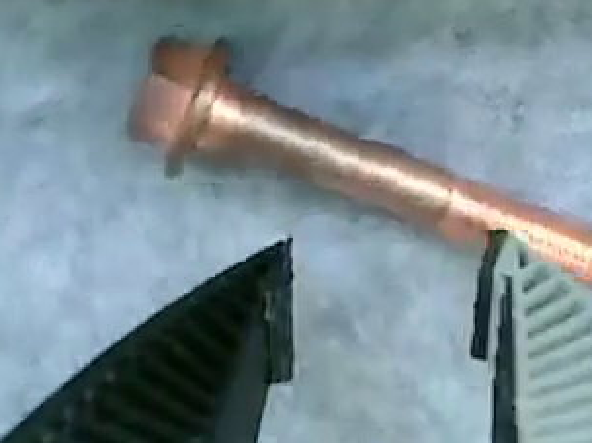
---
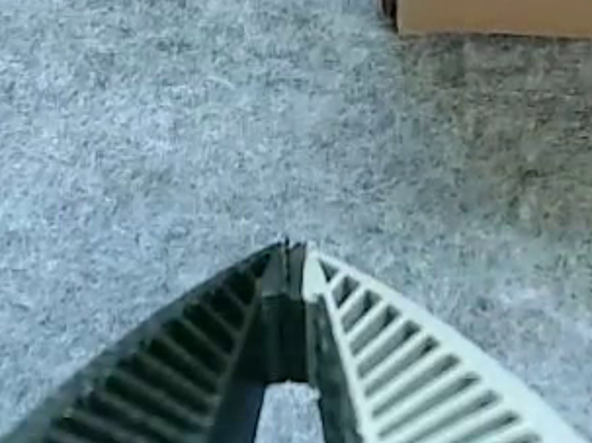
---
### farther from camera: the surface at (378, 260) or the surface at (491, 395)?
The surface at (378, 260)

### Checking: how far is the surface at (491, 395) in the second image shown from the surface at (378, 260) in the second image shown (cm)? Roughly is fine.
6 centimetres

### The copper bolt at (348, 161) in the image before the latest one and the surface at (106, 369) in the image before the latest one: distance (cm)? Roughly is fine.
4 centimetres

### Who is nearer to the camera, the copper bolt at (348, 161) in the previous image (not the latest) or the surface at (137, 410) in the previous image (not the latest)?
The surface at (137, 410) in the previous image (not the latest)

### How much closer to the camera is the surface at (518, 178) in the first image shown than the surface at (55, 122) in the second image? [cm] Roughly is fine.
4 centimetres

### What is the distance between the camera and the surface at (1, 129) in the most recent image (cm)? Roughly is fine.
17 centimetres

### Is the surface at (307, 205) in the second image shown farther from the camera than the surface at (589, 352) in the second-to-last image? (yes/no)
Yes

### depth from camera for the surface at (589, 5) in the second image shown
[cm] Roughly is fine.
15 centimetres

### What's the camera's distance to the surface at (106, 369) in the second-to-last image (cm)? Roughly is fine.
10 centimetres

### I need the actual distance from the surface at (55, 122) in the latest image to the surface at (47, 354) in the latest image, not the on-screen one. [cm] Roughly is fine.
4 centimetres

